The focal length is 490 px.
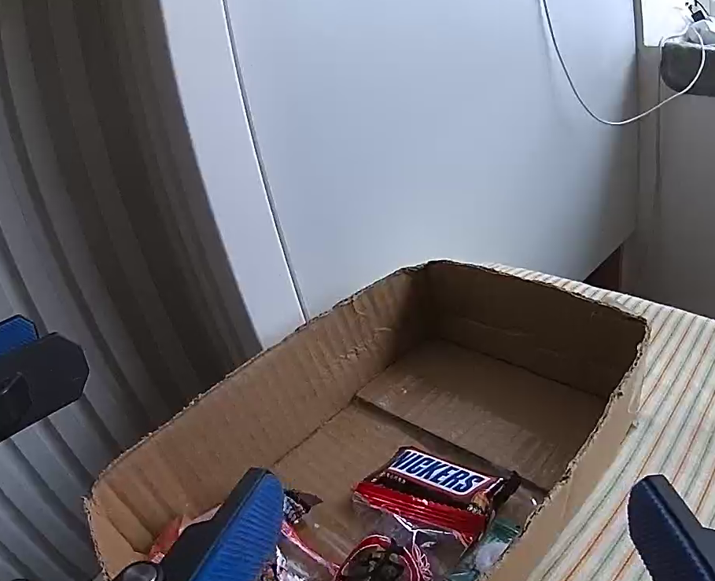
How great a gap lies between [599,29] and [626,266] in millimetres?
429

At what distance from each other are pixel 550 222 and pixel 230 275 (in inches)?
15.09

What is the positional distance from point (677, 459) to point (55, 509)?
0.485 m

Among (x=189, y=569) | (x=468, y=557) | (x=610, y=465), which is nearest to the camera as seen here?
(x=189, y=569)

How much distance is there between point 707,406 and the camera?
0.222m

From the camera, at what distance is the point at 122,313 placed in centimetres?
36.6

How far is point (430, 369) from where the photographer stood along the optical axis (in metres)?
0.307

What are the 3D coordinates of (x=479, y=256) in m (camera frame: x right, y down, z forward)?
(0.113, -0.033, 0.444)

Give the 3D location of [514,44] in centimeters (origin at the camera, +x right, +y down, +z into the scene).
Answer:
(13.6, -23.8, 40.1)

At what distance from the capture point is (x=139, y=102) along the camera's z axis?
0.289 m

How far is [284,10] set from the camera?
0.837 ft

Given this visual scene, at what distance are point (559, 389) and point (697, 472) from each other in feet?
0.318

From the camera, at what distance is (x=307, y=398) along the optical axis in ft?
0.926

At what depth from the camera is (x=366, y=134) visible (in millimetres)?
323

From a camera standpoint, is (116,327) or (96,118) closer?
(96,118)

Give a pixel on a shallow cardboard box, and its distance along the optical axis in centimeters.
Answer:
(528,302), 26.7 centimeters

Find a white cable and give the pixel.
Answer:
(610, 123)

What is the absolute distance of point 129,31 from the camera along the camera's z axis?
0.831 feet

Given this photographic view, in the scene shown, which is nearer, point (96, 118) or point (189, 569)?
point (189, 569)
